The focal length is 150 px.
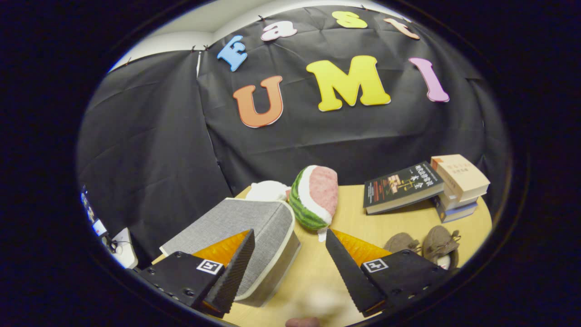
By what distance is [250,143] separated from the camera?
845 millimetres

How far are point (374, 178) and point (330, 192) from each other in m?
0.39

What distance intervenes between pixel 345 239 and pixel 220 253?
0.11 metres

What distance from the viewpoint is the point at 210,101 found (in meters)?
0.80

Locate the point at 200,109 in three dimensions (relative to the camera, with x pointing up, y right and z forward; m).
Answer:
(0.465, -0.678, 0.818)

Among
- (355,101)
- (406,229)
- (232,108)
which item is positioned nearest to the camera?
(406,229)

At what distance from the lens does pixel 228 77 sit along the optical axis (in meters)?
0.74

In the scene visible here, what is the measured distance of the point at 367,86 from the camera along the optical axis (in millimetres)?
521

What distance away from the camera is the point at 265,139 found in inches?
31.58

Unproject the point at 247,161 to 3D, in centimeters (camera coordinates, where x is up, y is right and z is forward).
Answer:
(3.5, -29.7, 89.0)

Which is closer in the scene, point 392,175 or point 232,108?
point 392,175

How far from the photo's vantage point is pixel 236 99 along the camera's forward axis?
781 millimetres

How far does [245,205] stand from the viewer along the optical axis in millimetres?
314

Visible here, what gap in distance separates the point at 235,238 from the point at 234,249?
0.86 inches

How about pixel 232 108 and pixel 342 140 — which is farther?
pixel 232 108

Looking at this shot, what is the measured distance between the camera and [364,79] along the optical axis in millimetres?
512

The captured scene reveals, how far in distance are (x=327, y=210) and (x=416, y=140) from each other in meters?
0.60
